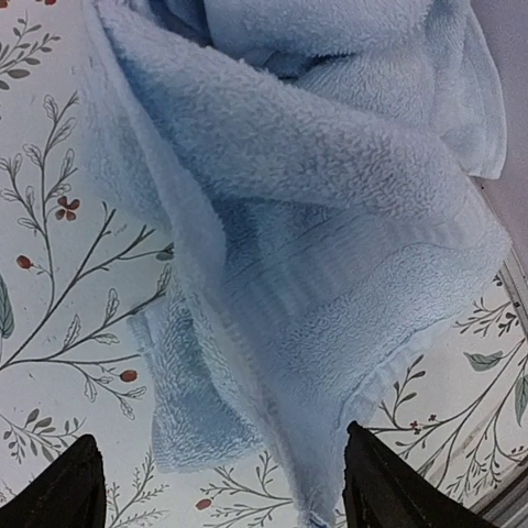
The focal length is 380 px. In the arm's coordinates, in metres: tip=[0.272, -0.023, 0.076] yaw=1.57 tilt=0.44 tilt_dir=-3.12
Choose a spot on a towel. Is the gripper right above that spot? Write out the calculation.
Towel: at (301, 140)
Spot straight below the gripper: (224, 409)
Gap right in the picture ≈ 0.019 m
Gap up in the picture ≈ 0.079 m
Picture right, in the arm's axes = (cos(yaw), sin(yaw)) = (cos(1.57), sin(1.57)) = (0.001, 1.000)
Picture up, in the arm's axes = (-sin(yaw), cos(yaw)) = (-1.000, 0.001)
Move = gap right × picture right + gap up × picture up = 0.019 × (0.001, 1.000) + 0.079 × (-1.000, 0.001) = (-0.079, 0.019) m
Goal = tip + move = (0.272, -0.023) + (-0.079, 0.019) = (0.193, -0.004) m
Distance to move = √((-0.079)² + 0.019²) = 0.081 m
Lined up (within 0.02 m)? 0.081 ≥ 0.02, so no
